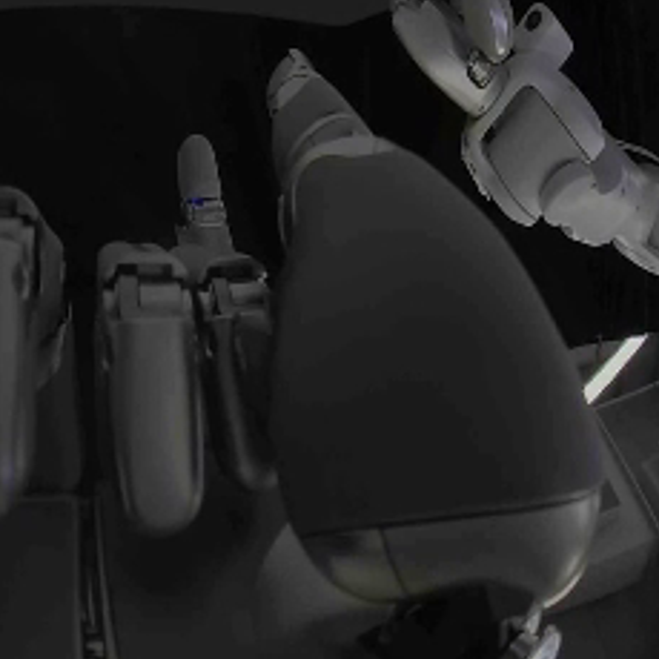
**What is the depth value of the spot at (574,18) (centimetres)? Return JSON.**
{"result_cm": 104.0}

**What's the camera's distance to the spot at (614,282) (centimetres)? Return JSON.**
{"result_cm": 125.6}

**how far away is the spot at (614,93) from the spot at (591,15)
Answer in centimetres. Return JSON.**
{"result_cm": 24.6}

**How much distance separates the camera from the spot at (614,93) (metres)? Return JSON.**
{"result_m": 1.102}

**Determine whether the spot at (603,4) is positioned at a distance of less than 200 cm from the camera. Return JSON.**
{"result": true}

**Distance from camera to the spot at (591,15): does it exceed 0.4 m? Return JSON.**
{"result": true}

